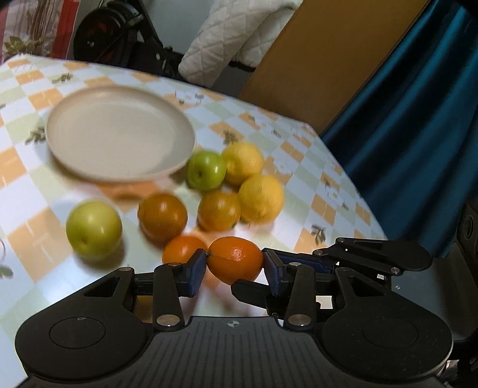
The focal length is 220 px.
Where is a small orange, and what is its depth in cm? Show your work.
Location: (234, 258)
Opposite edges: (231, 284), (238, 237)
Size in the image = sqrt((238 - 231)^2 + (284 - 237)^2) = 48 px
Actual size ≈ 3.4 cm
Distance from the camera = focal length * actual size / size in the image = 220 * 3.4 / 48 = 15.6 cm
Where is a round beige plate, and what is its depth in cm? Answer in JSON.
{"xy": [113, 134], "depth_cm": 24.3}
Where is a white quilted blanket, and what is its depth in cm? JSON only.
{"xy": [239, 30], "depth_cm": 61.4}
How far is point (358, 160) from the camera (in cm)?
61.5
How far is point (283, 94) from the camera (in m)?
0.656
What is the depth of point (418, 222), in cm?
48.2
